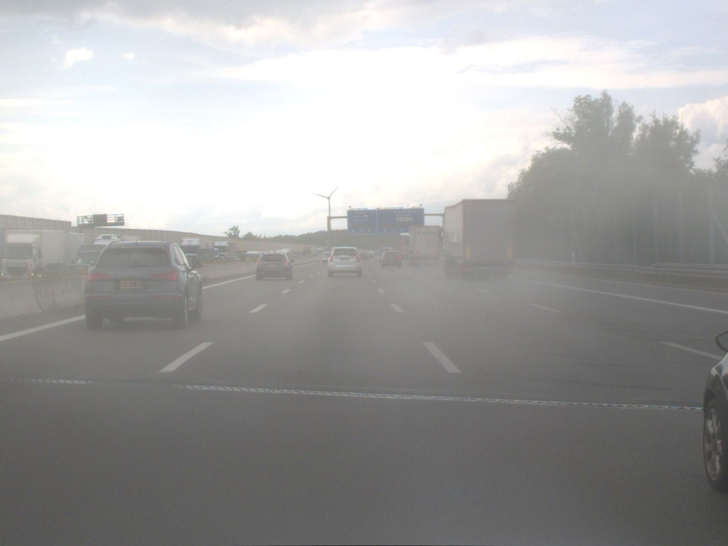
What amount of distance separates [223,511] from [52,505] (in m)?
1.13

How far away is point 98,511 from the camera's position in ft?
30.1

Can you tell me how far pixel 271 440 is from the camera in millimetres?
12489

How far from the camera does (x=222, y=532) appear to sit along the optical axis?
8410 millimetres

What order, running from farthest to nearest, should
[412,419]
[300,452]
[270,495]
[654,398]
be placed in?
1. [654,398]
2. [412,419]
3. [300,452]
4. [270,495]

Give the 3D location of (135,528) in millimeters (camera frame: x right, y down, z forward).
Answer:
(-1260, 1397, 8603)

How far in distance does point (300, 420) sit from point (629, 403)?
11.3 feet

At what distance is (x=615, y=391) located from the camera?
55.1ft

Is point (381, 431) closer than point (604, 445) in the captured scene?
No

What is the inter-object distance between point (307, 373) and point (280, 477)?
844 centimetres

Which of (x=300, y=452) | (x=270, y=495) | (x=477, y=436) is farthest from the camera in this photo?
(x=477, y=436)

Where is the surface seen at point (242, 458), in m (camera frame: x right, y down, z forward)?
(-0.90, 1.36, 11.52)

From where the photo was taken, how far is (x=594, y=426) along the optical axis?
44.4ft

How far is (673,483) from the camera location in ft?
33.5

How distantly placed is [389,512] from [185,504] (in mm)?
1261

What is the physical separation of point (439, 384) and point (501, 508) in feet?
27.3

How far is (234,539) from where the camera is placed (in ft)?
27.2

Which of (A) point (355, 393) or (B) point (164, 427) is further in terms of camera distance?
(A) point (355, 393)

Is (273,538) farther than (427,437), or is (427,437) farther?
(427,437)

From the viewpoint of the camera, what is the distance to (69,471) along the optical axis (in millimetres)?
10800

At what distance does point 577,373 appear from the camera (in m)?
19.0

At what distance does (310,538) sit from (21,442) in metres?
4.65

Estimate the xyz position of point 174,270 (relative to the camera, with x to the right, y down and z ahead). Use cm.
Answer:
(-328, -5, 2690)
